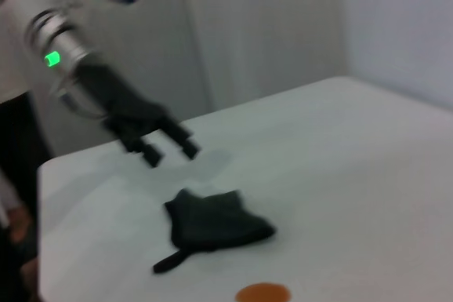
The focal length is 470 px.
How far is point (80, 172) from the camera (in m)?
0.734
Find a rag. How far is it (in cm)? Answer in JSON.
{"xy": [217, 220], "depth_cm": 52.5}
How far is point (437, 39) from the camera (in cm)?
72.4
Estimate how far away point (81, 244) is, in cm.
55.4
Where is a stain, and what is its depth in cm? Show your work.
Location: (262, 294)
Edge pixels: (236, 294), (291, 296)
Span in pixels = √((291 - 236)² + (296 - 294)²) = 55 px
Real span ≈ 5.0 cm
Depth = focal length · real span / span in pixels = 470 · 5.0 / 55 = 42.7 cm
